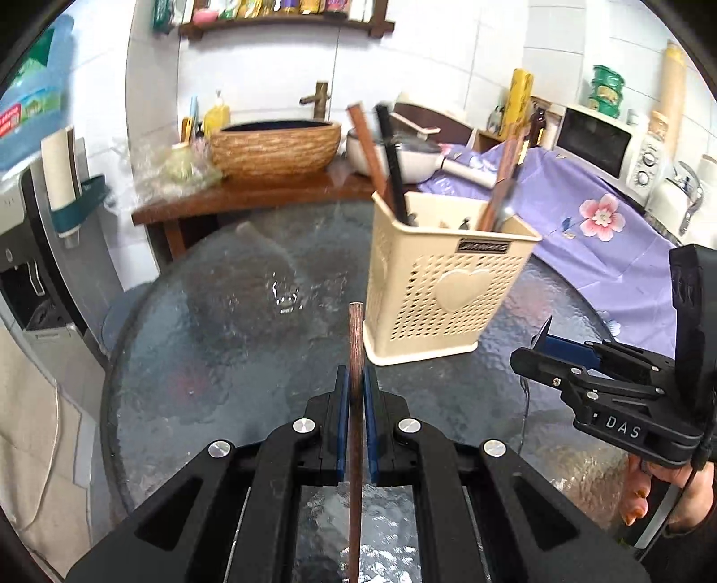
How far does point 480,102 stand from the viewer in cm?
92.5

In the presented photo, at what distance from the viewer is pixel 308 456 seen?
0.07 m

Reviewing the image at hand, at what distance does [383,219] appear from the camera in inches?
7.71

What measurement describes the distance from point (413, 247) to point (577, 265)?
0.69 meters

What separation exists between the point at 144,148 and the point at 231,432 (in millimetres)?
726

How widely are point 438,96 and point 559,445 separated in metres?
1.24

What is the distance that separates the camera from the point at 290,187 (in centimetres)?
62.0

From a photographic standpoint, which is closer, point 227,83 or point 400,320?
point 400,320

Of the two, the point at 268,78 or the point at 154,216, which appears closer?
the point at 154,216

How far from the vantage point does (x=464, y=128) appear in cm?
80.0

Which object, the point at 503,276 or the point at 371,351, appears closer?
the point at 503,276

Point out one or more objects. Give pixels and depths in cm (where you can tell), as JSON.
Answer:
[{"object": "microwave", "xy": [605, 144]}, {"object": "brown wooden chopstick", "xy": [356, 341]}, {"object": "round glass table", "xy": [215, 341]}, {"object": "woven basket", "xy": [276, 144], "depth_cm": 54.4}, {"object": "purple flowered cloth", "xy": [596, 224]}, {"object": "cream perforated utensil holder", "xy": [442, 292], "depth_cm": 21.7}]

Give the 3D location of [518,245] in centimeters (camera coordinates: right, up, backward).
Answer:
(13.3, 4.7, -19.8)

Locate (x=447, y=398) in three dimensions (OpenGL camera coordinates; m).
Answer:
(0.089, -0.097, -0.252)

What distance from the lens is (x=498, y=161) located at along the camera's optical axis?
85.8cm

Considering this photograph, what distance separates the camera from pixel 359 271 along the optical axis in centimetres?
39.8

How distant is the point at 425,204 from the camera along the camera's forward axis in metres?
0.23

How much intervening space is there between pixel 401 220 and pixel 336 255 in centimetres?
25.8
